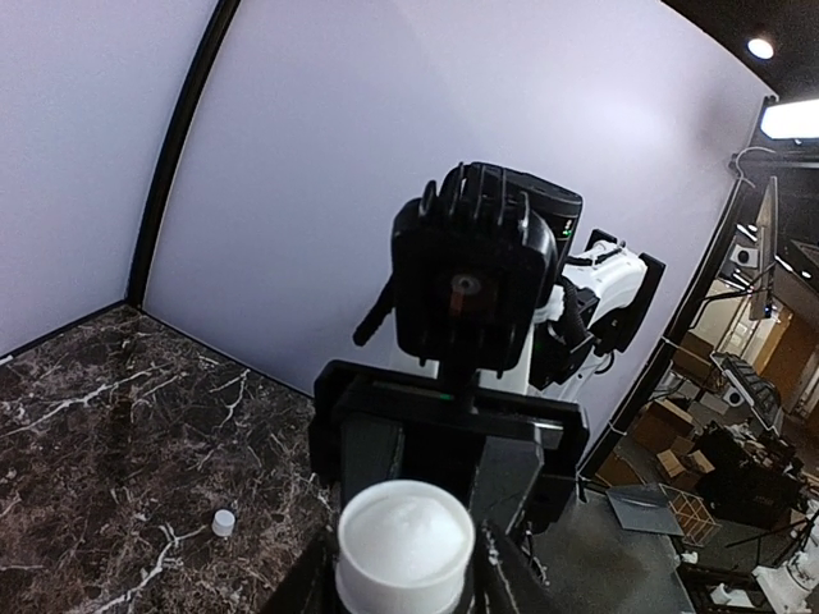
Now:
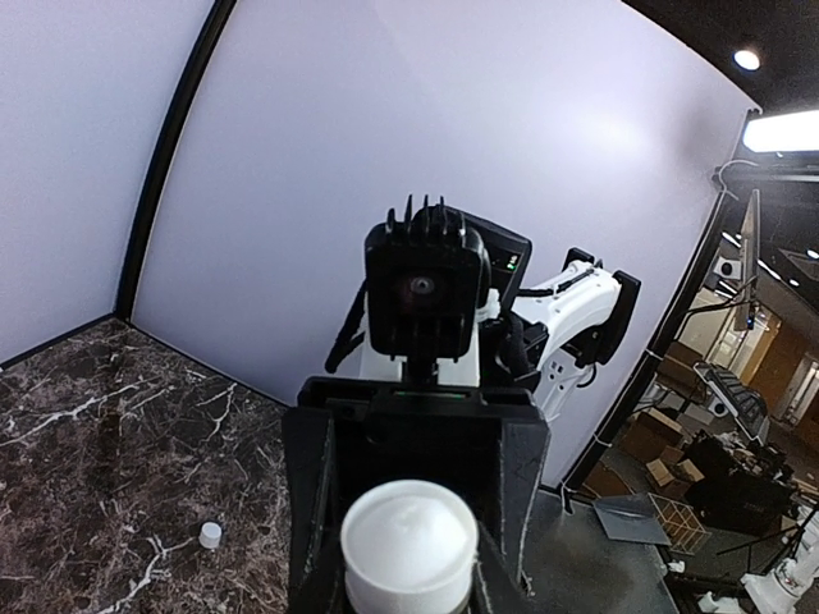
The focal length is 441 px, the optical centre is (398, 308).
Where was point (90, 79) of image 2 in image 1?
[100, 64]
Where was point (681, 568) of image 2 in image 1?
[694, 559]
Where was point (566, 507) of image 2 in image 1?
[580, 495]
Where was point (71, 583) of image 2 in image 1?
[81, 573]
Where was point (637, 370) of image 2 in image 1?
[653, 358]
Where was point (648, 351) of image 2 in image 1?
[664, 338]
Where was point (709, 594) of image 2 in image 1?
[722, 585]
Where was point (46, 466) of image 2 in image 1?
[57, 453]
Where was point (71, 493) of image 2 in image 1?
[81, 480]
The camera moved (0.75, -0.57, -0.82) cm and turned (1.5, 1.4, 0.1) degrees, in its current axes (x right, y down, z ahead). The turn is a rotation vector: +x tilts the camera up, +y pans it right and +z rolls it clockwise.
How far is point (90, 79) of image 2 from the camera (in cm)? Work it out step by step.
Match in image 1: (100, 64)
Lens distortion: too large to triangulate
Depth by eye ~ 47.1 cm
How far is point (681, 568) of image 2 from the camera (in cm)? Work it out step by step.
Match in image 1: (694, 559)
Lens distortion: too large to triangulate
Depth by eye ~ 65.5 cm
